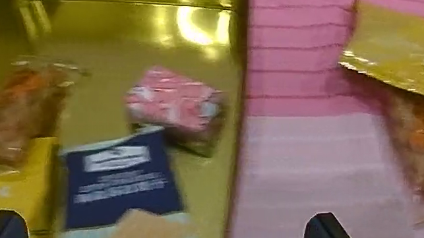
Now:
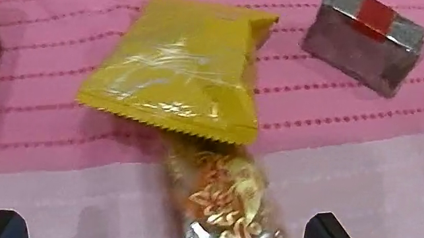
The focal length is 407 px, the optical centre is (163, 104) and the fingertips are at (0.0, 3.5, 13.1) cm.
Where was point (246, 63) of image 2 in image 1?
out of view
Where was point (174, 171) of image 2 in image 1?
[403, 116]
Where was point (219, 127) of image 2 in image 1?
out of view
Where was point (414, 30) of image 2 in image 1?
out of view
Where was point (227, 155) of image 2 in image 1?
out of view
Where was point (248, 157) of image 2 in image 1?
out of view
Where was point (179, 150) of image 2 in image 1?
[403, 104]
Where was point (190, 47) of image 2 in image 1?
[405, 37]
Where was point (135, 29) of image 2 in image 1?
[364, 20]
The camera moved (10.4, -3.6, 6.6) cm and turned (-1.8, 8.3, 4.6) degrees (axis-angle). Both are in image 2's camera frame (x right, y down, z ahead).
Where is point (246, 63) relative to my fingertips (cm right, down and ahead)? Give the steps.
Same point in image 1: out of view, so can't triangulate
Depth ≈ 17.0 cm
Right of the camera = (x − centre x) × depth / focal length = (246 − 163) × 17.0 / 407 = 3.5 cm
Down from the camera = (y − centre y) × depth / focal length = (63 − 104) × 17.0 / 407 = -1.7 cm
Offset = (right, down, depth) − fingertips = (3.5, -1.7, 17.0) − (0.0, 3.5, 13.1) = (3.5, -5.2, 3.9) cm
Is that point where the fingertips would close? no
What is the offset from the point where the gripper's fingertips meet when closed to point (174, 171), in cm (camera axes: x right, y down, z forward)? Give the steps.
Same point in image 1: (403, 116)
Lens distortion: too large to triangulate
Depth ≈ 15.8 cm
Right of the camera = (x − centre x) × depth / focal length = (174 − 163) × 15.8 / 407 = 0.4 cm
Down from the camera = (y − centre y) × depth / focal length = (171 − 104) × 15.8 / 407 = 2.6 cm
Offset = (right, down, depth) − fingertips = (0.4, 2.6, 15.8) − (0.0, 3.5, 13.1) = (0.4, -0.9, 2.7) cm
Is that point where the fingertips would close? no
